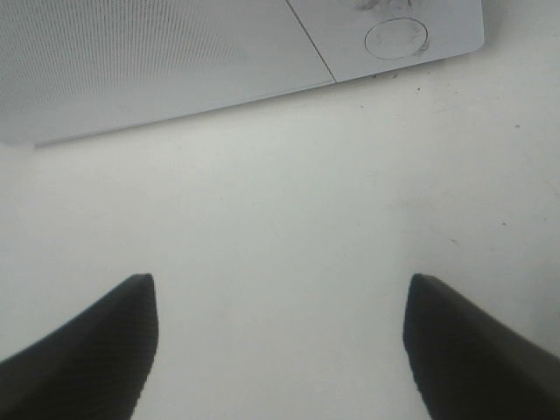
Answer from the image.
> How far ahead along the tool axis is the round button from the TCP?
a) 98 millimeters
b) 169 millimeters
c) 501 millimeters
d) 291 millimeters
b) 169 millimeters
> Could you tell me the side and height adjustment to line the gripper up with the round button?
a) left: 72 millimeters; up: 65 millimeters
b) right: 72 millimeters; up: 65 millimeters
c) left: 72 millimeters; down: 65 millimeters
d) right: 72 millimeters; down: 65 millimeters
b) right: 72 millimeters; up: 65 millimeters
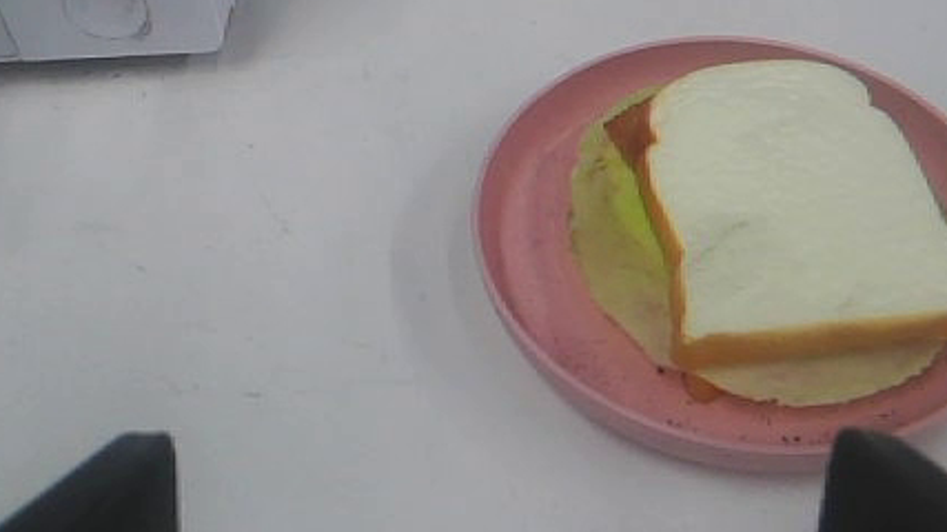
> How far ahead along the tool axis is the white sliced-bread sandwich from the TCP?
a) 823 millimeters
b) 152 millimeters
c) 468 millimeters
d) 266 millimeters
d) 266 millimeters
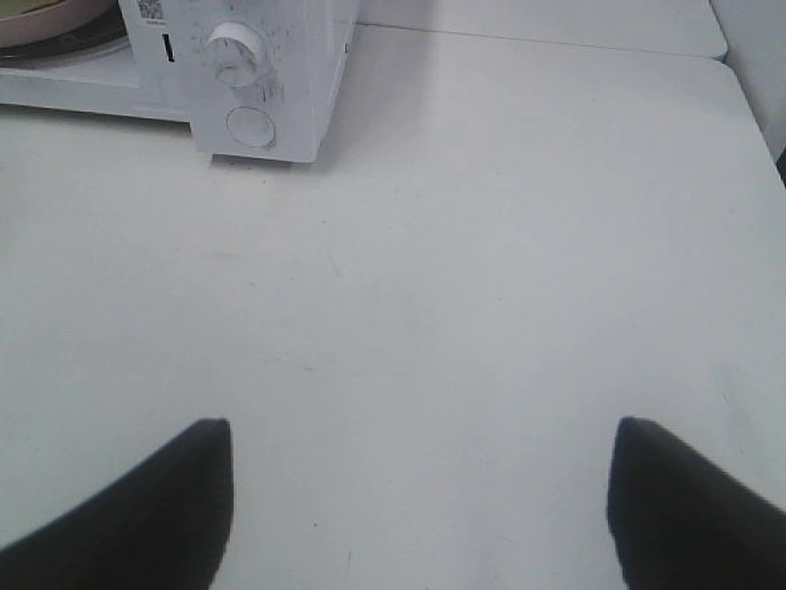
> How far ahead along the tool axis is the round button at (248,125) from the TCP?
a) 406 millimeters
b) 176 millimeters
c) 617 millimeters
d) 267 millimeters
a) 406 millimeters
